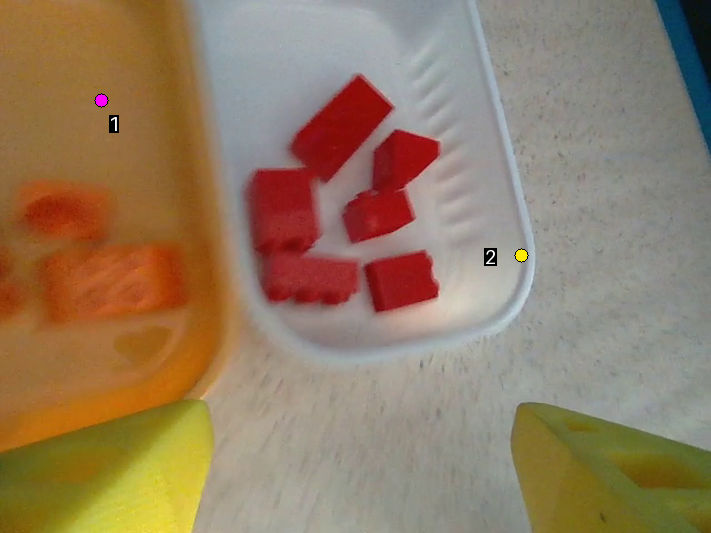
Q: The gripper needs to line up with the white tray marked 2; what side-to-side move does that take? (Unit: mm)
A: 89 to the right
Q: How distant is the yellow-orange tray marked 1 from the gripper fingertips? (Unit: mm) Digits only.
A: 227
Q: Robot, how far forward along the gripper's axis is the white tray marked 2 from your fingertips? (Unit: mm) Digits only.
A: 152
